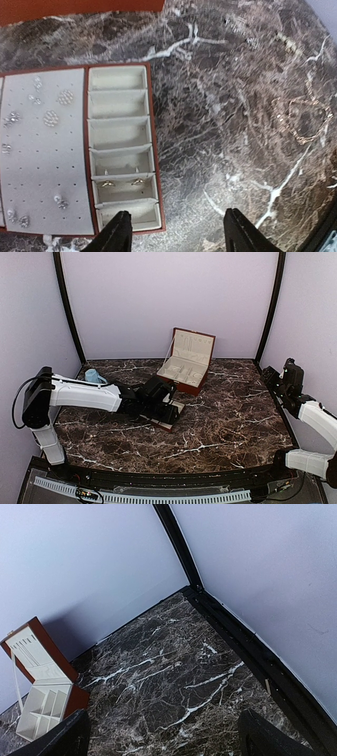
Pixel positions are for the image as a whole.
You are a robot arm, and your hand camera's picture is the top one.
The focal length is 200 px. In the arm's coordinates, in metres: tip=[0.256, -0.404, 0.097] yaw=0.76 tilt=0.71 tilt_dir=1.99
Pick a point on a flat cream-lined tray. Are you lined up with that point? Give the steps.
Flat cream-lined tray: at (149, 150)
Going straight down, the gripper lands at: (157, 198)
Offset right in the image: about -0.006 m
Offset up in the image: about 0.042 m
Image right, in the arm's axes = (cos(yaw), sin(yaw)) = (cos(0.76), sin(0.76)) = (0.725, 0.689)
Image up, in the arm's axes = (-sin(yaw), cos(yaw)) = (-0.689, 0.725)
Move = offset right * image right + offset up * image up = -0.006 * (0.725, 0.689) + 0.042 * (-0.689, 0.725) = (-0.033, 0.026) m
New position = tip + move = (0.256, -0.404) + (-0.033, 0.026) = (0.223, -0.378) m
Length of the move = sqrt((-0.033)^2 + 0.026^2) = 0.042 m
Lined up (within 0.02 m)? 0.042 >= 0.02, so no
